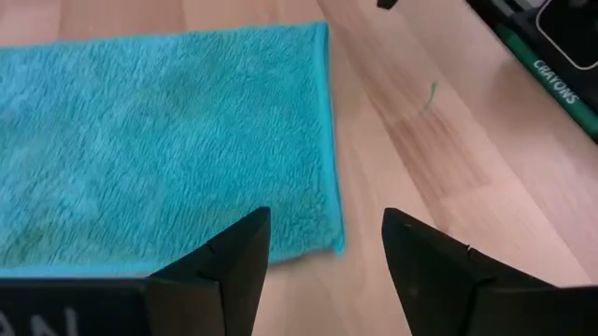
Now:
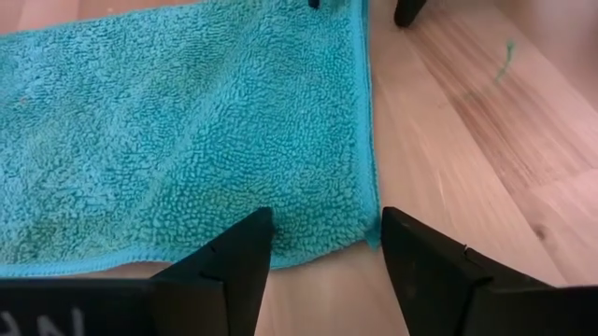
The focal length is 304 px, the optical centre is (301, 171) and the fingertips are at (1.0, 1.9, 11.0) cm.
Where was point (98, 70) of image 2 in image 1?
[83, 90]
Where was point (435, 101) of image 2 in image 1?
[375, 129]
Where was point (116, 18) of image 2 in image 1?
[101, 42]
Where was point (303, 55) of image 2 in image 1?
[274, 88]
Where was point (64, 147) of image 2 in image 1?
[51, 161]
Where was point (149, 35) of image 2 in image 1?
[132, 61]
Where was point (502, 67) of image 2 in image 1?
[426, 102]
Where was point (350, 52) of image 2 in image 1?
[315, 88]
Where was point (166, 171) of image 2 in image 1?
[148, 185]
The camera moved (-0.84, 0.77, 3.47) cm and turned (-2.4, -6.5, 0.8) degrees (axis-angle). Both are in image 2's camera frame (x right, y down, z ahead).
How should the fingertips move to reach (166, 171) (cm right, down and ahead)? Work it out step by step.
Match in image 1: (148, 185)
Lens distortion: too large to triangulate
Depth: about 13.5 cm
Right of the camera = (x - centre x) * depth / focal length = (166 - 301) * 13.5 / 304 = -6.0 cm
Down from the camera = (y - centre y) * depth / focal length = (171 - 171) * 13.5 / 304 = 0.0 cm
Offset = (right, down, depth) - fingertips = (-6.0, 0.0, 13.5) - (1.0, 1.9, 11.0) = (-7.0, -1.9, 2.5) cm
Would the fingertips close on that exact spot? no
